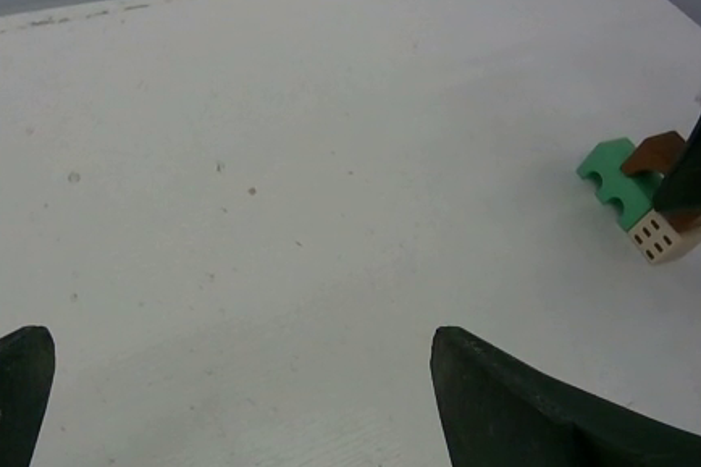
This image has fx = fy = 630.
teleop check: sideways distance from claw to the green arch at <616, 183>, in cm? right by 25.5 cm
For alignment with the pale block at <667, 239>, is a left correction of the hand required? no
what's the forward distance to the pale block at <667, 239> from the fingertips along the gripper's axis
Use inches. ~8.4 in
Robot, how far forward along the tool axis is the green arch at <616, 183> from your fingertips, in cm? ~25.8 cm
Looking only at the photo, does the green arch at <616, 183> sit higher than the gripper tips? yes
